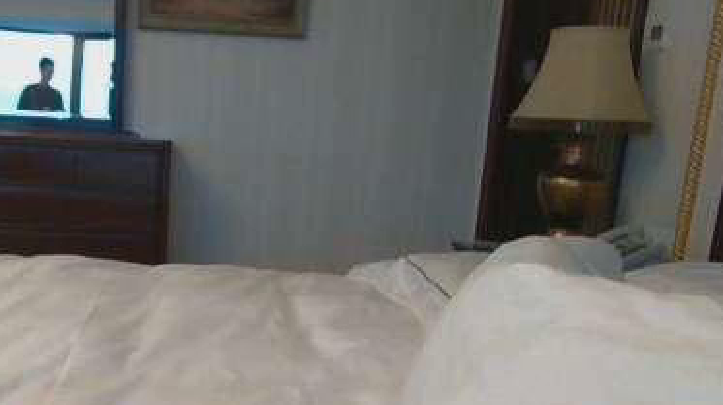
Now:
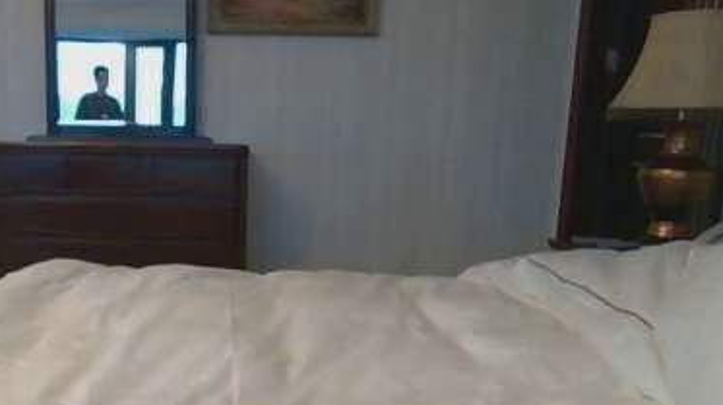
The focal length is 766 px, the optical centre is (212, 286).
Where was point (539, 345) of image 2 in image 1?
[381, 340]
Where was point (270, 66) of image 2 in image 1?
[199, 64]
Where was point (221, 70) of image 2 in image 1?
[150, 65]
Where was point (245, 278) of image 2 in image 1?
[131, 269]
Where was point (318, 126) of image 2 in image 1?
[245, 125]
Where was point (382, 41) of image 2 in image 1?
[310, 43]
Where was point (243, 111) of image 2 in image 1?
[169, 107]
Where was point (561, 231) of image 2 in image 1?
[479, 234]
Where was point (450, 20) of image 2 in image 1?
[376, 26]
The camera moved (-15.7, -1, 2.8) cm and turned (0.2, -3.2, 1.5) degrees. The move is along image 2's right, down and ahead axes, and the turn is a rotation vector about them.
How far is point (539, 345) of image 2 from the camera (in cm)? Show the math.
Match in image 1: (381, 340)
Lens distortion: small
Without the rotation = (381, 340) rotated by (-0.2, 3.2, -1.5) degrees = (428, 338)
Shift in x = 428 − 539 = -111 px
Pixels from centre = 428 − 212 = 216 px
Depth = (focal length × move right − pixels from centre × move ahead) / shift = (766 × (-15.7) − 216 × 2.8) / (-111) = (-12026.2 − 604.8) / (-111) = -12631 / (-111) = 113.8 cm
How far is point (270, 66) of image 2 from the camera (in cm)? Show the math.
Match in image 1: (199, 64)
Lens distortion: small
Without the rotation = (199, 64) rotated by (-0.2, 3.2, -1.5) degrees = (236, 67)
Shift in x = 236 − 270 = -34 px
Pixels from centre = 236 − 212 = 24 px
Depth = (focal length × move right − pixels from centre × move ahead) / shift = (766 × (-15.7) − 24 × 2.8) / (-34) = (-12026.2 − 67.2) / (-34) = -12093.4 / (-34) = 355.7 cm
